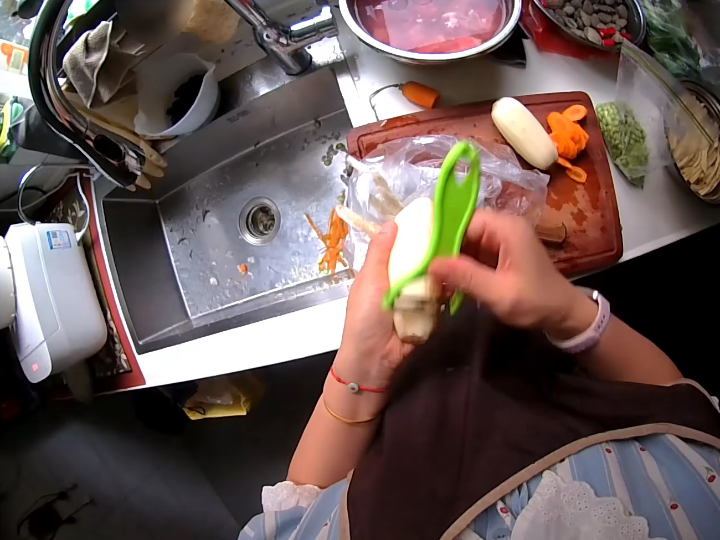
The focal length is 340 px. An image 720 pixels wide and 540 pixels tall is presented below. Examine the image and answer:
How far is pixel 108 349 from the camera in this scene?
66.0 centimetres

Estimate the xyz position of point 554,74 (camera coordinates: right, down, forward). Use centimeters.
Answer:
(31.2, -32.1, 42.3)

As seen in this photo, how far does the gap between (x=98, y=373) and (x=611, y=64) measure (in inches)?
52.31

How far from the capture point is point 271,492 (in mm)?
289

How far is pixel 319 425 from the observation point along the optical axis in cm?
31.0

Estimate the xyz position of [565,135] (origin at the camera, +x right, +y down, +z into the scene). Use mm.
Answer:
(289, -193, 394)

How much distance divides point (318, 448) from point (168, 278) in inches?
28.17

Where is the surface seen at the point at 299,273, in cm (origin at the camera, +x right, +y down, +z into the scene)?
(-14.0, 0.7, 77.4)

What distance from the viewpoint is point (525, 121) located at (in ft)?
1.274

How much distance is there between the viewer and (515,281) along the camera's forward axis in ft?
0.680

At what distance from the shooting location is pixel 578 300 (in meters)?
0.214

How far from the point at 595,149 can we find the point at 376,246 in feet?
1.310

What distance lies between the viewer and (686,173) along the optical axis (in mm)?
356

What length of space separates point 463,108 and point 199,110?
1.325 ft

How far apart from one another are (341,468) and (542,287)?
254mm

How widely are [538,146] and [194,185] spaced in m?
0.762

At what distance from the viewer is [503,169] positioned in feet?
1.125

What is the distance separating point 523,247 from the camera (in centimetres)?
20.6

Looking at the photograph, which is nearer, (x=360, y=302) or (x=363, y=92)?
(x=360, y=302)
